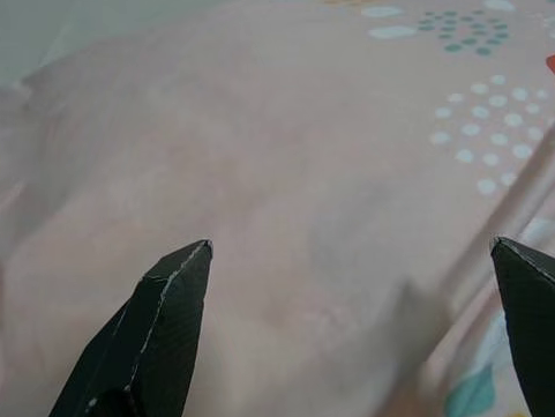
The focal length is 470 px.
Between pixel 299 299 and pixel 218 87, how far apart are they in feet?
0.393

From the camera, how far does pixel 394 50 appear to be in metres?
0.238

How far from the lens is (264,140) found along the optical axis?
20.6 cm

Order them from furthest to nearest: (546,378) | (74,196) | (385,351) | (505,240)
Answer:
(74,196)
(385,351)
(505,240)
(546,378)

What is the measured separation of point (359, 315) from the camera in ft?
0.545

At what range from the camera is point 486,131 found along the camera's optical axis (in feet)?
0.645

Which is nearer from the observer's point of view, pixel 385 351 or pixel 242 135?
pixel 385 351

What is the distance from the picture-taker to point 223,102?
0.742ft

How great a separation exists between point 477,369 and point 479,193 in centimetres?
6.6

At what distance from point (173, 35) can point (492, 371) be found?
25.1 centimetres

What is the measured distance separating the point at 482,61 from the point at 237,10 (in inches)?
6.02

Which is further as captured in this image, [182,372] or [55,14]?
[55,14]

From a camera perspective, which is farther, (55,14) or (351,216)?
(55,14)

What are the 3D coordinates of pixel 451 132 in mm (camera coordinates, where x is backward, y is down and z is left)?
(-198, -33, -75)

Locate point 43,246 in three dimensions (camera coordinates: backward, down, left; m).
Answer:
(-0.195, 0.016, 0.096)

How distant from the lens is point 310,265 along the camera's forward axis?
0.175 m

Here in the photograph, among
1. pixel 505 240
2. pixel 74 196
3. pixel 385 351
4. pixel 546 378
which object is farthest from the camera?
pixel 74 196

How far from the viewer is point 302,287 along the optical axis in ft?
0.564

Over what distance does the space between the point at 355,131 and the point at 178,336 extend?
0.452 feet

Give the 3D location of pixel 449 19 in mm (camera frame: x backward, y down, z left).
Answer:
(-257, -106, -96)

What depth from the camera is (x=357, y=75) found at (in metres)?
0.227

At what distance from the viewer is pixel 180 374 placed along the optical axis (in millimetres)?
90

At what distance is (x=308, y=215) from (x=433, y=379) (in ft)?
0.239
